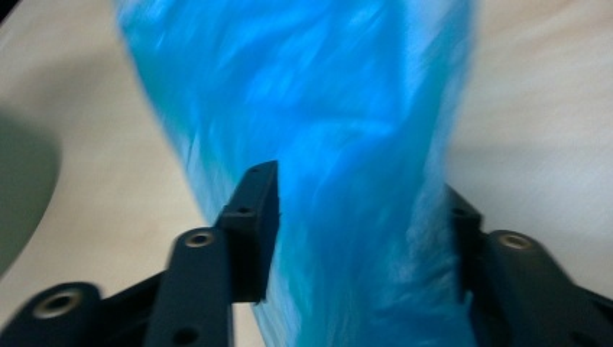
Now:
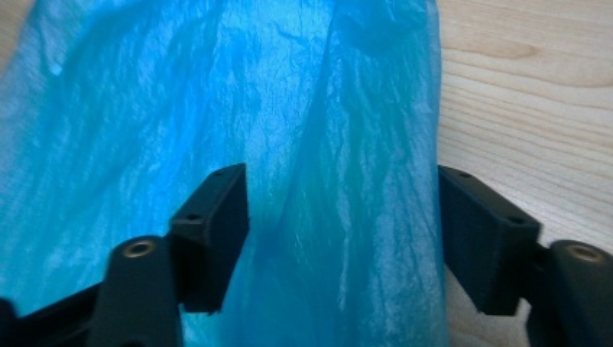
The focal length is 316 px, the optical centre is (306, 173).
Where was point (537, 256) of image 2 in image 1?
on the gripper
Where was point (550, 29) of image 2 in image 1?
out of view
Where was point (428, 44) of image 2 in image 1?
out of view
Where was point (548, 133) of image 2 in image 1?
out of view
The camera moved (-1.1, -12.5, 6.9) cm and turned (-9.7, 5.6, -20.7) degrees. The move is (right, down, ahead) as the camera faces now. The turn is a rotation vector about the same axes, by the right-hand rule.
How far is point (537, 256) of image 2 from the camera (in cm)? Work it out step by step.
In image 1: it moves with the camera, so can't triangulate
Depth by eye ≈ 6.7 cm
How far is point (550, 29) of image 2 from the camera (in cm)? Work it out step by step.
In image 1: out of view, so can't triangulate
Depth by eye ≈ 12.9 cm
